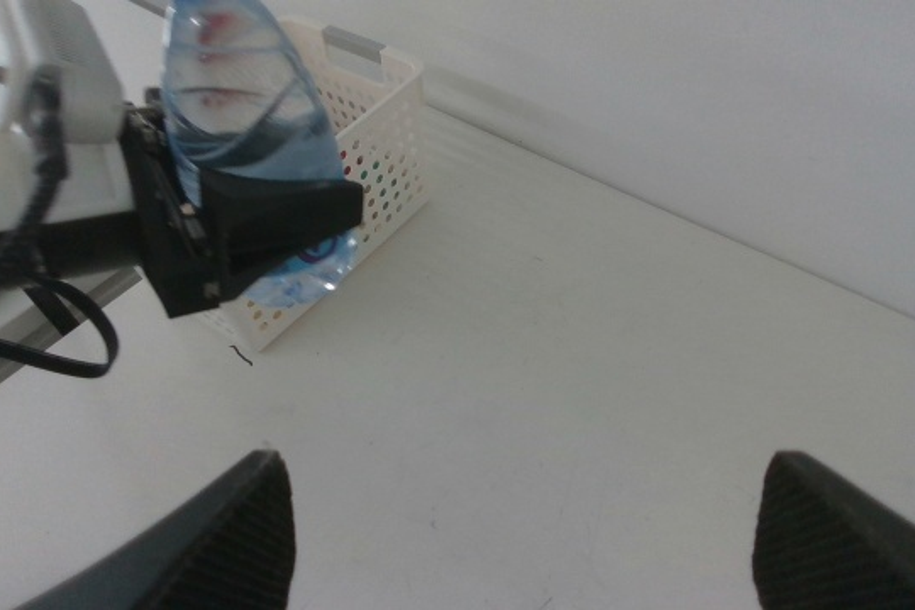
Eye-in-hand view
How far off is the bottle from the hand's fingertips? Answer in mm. 224 millimeters
